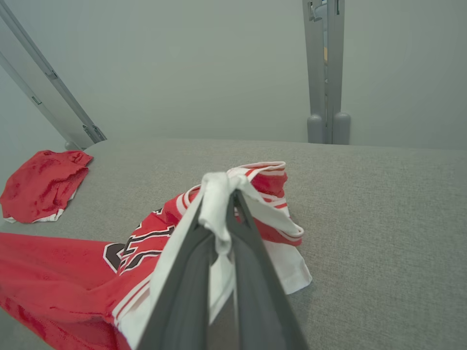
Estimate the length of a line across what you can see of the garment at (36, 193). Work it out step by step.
Actual size ≈ 16.5 cm
Endpoints: (21, 221), (61, 152)
Size in pixels = √((61 − 21)² + (221 − 152)²) = 80 px
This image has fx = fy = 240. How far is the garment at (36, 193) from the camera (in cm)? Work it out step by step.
Distance from the camera = focal length × actual size / size in pixels = 240 × 16.5 / 80 = 49.5 cm
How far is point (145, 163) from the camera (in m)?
0.481
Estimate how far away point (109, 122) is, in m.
1.067
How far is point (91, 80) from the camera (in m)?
0.912
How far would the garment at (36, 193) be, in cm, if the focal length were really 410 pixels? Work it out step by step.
Distance from the camera = focal length × actual size / size in pixels = 410 × 16.5 / 80 = 84.6 cm
